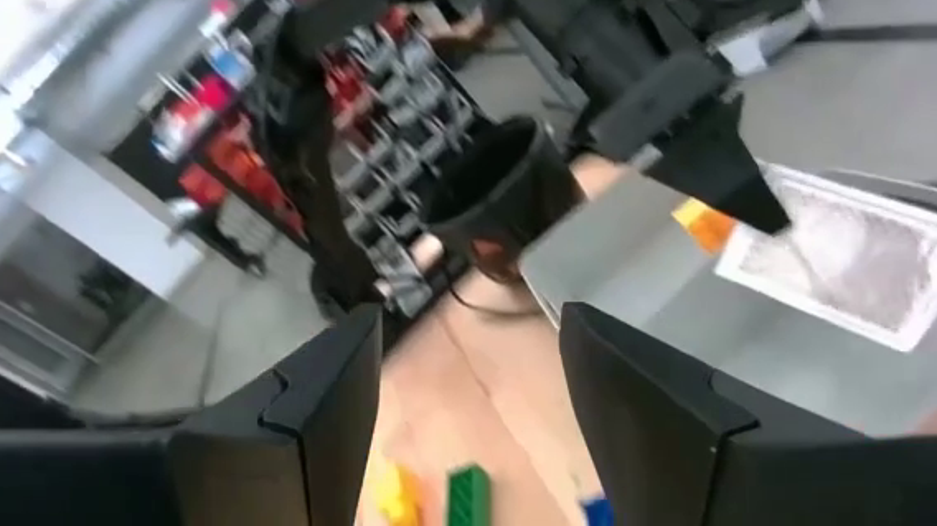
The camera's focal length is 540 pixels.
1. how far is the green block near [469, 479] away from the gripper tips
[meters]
0.408
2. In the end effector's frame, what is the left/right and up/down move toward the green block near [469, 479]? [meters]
right: 0.034, down: 0.309
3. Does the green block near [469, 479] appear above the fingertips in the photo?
no
